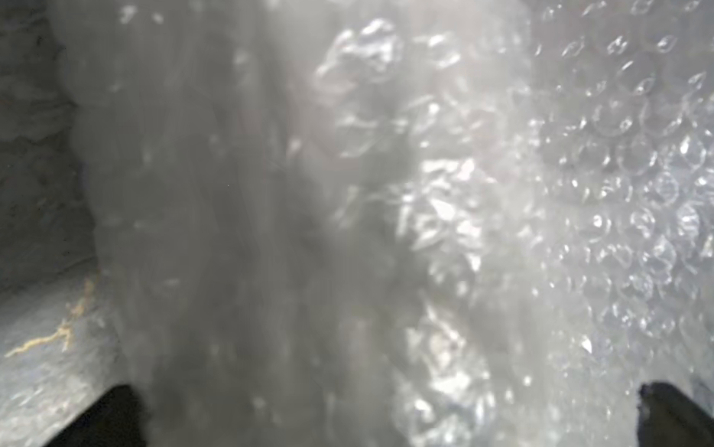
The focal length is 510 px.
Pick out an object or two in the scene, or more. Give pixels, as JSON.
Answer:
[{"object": "roll", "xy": [310, 170]}]

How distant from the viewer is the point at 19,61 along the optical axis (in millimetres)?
116

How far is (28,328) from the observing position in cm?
13.0

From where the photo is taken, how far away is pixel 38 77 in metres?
0.12

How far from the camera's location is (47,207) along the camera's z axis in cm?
12.6

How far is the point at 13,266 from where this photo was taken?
125mm

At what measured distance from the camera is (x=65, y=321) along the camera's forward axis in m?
0.13

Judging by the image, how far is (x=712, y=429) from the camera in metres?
0.08
